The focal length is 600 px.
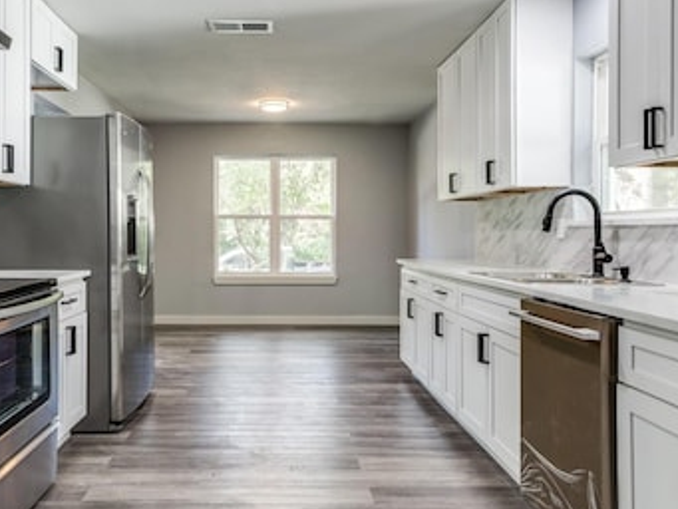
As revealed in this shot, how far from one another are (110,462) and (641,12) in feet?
9.92

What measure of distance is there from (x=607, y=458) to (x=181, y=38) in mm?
3488

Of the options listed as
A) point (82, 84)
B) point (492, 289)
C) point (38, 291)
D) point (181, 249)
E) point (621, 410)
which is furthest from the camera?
point (181, 249)

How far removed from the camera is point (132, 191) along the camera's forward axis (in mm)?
3619

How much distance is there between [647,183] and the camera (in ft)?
9.60

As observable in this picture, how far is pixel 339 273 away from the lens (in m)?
7.45

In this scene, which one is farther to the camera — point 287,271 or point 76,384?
point 287,271

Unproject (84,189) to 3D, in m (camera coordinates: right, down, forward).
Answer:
(-1.46, -0.37, 3.30)

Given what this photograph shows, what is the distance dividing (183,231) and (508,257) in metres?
4.24

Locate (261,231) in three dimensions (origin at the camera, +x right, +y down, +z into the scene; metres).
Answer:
(-0.98, -0.29, 7.37)

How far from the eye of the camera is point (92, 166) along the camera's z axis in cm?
331

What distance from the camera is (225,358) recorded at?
5328 mm

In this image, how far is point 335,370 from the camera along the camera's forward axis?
196 inches

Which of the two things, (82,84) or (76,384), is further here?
(82,84)

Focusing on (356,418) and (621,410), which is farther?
(356,418)

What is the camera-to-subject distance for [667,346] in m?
1.65

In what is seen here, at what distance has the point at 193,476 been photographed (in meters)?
2.81

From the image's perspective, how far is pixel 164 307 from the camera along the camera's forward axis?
23.5ft

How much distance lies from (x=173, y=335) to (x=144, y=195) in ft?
9.44

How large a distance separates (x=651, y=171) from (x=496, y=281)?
0.89 m

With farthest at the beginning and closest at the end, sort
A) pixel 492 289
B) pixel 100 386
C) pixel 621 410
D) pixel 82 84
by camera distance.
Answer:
pixel 82 84, pixel 100 386, pixel 492 289, pixel 621 410

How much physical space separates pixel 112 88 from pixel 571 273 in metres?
4.24

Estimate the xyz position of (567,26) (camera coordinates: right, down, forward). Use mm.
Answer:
(1260, -1275, 3414)
